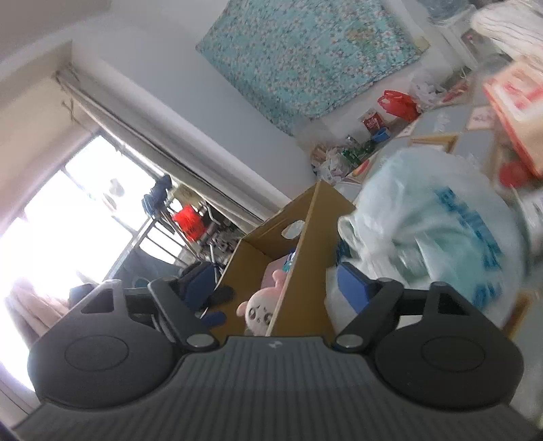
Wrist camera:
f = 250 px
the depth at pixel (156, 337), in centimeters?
5 cm
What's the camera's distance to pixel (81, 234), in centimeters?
207 cm
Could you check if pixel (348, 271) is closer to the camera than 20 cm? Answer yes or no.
yes
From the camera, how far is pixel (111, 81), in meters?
1.36 m
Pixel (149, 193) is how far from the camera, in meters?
2.22 m
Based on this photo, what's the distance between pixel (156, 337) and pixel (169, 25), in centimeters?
227 cm
